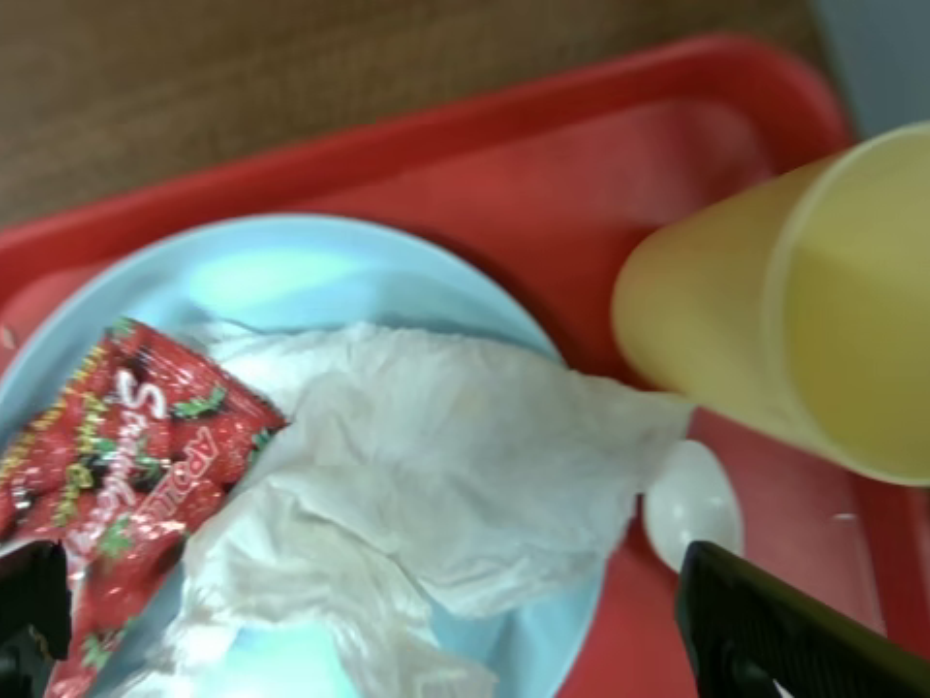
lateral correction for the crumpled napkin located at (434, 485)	Right.
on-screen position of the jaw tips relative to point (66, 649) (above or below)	Above.
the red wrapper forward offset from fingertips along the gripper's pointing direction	7 centimetres.
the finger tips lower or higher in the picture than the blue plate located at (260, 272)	Lower.
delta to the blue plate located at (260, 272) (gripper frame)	Left: 3 centimetres; up: 1 centimetre; forward: 11 centimetres.
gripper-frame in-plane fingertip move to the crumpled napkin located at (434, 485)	It's 2 centimetres to the right and 4 centimetres down.
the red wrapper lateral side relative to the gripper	Left.
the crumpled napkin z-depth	18 centimetres.
